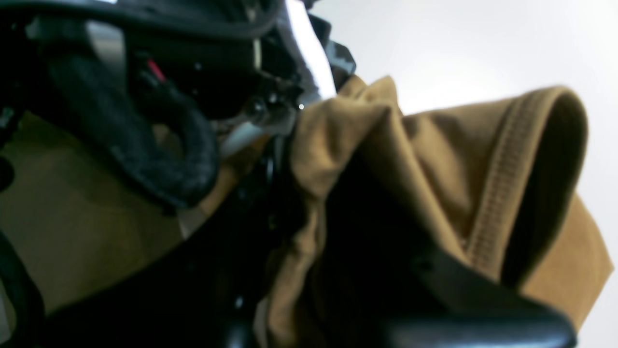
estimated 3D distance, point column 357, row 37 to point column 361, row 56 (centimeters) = 2
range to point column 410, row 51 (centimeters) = 21
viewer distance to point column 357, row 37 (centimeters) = 21
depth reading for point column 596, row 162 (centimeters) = 19
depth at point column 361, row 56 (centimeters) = 21
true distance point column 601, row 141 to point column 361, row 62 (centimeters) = 19
